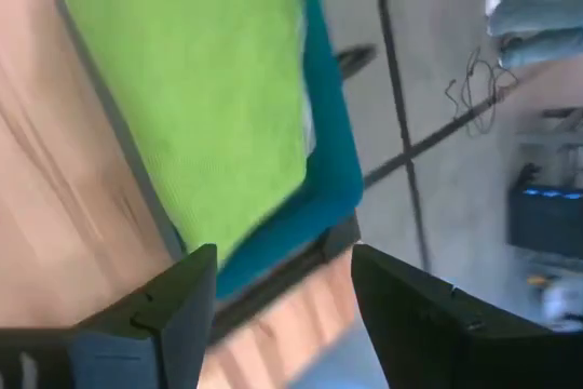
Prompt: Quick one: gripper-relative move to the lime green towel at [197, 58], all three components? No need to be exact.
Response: 4 cm left, 6 cm up and 13 cm forward to get there.

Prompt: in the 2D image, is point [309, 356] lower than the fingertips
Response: Yes.

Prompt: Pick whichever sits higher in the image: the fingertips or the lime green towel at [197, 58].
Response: In the image, the lime green towel at [197, 58] appears higher than the fingertips.

